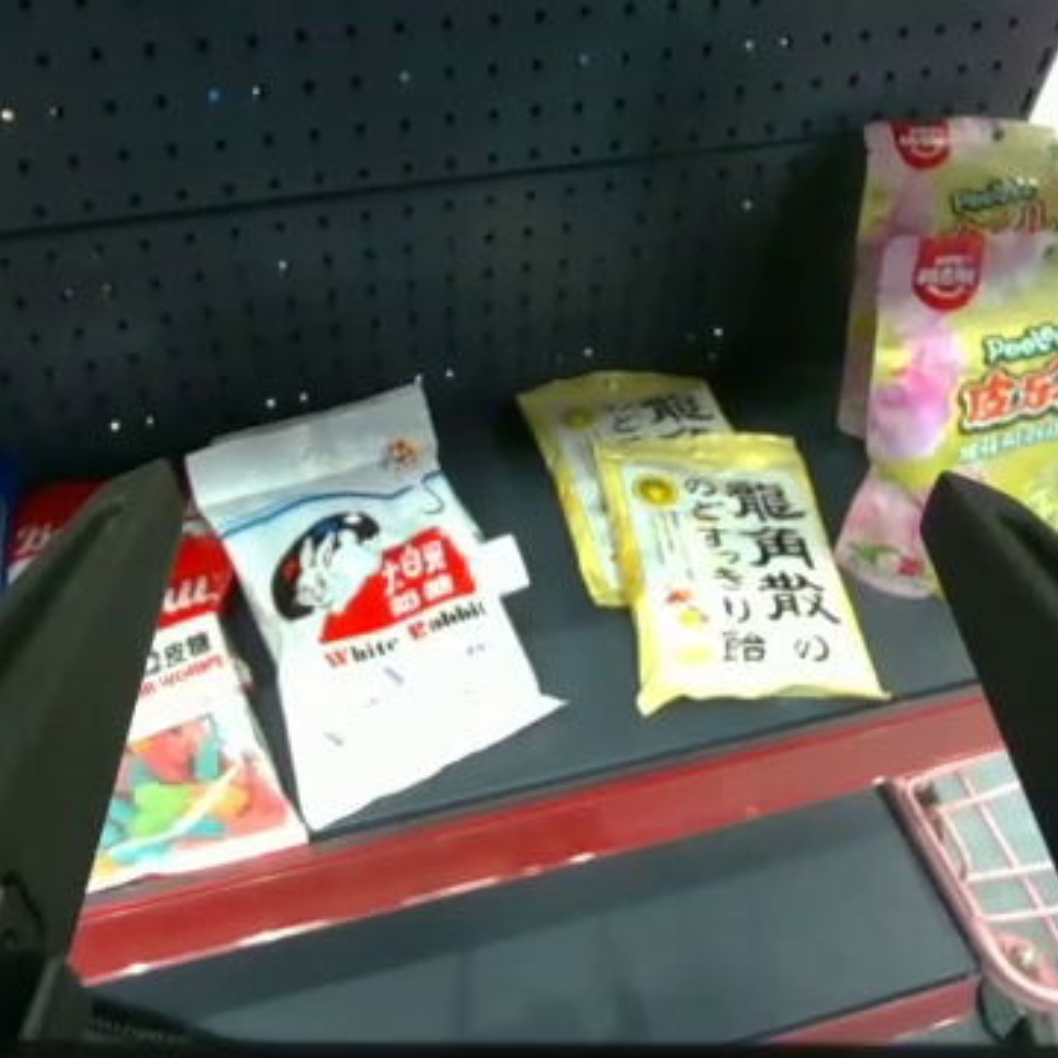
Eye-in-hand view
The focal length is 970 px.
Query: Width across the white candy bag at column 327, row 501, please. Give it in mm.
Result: I'd put it at 124 mm.
